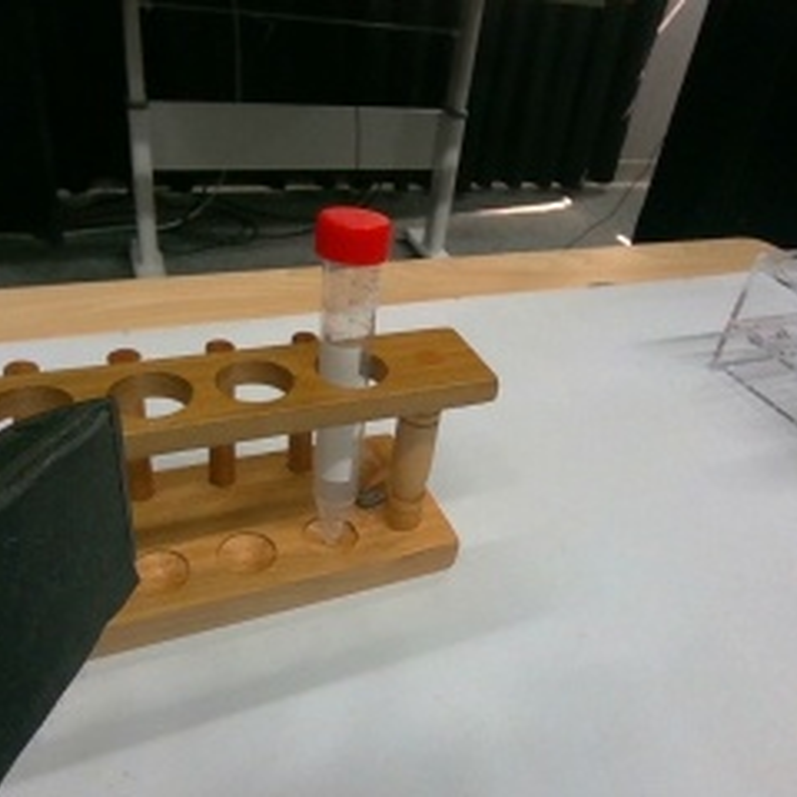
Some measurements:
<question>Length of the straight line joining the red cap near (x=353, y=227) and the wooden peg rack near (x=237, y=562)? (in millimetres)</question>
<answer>123</answer>
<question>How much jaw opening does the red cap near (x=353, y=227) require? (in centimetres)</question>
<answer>2.0</answer>
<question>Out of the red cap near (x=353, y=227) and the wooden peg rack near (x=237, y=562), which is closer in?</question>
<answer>red cap</answer>
